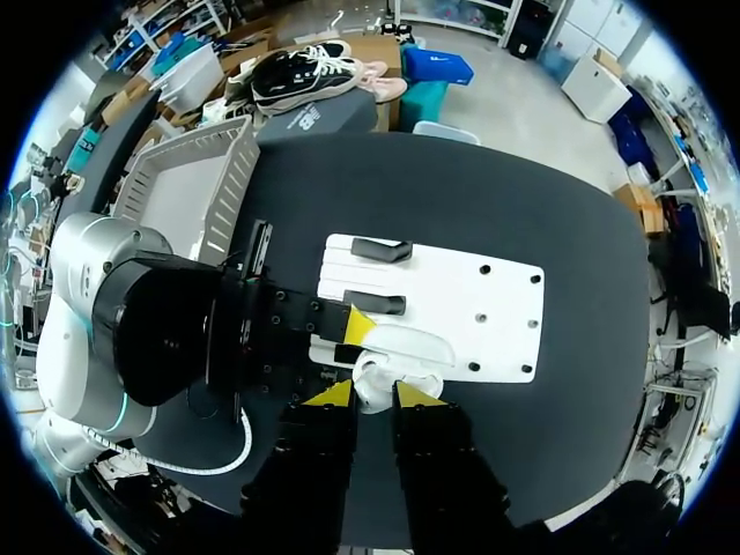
Would you say the case at (375, 376) lies more than 0.2m from where the camera is?
=> no
Need depth of the spot at pixel (487, 266) from the camera. Report lengths in m. Roughly is fine.
=> 0.28m
Tell which is farther away: the spot at pixel (377, 350) or the spot at pixel (457, 238).
=> the spot at pixel (457, 238)
